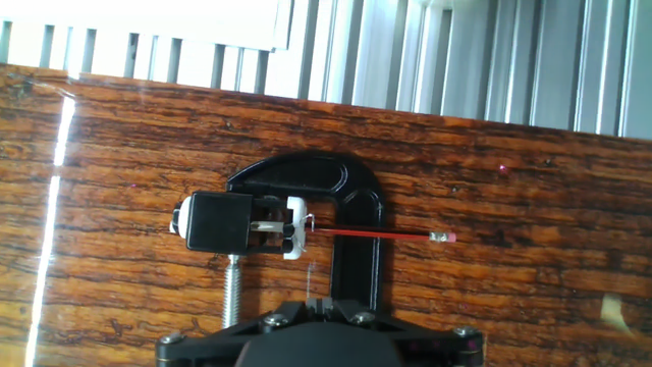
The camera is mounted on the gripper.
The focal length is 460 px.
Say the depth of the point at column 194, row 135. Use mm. Around 416 millimeters.
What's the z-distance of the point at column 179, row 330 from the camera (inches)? I'd say 16.1 inches.
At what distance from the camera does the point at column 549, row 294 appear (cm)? Around 40.1 centimeters.
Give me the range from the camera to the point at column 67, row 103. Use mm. It's 421 millimeters away.
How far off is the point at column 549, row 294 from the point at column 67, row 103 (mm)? 461 millimeters or so.
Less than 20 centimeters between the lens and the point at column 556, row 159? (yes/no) No
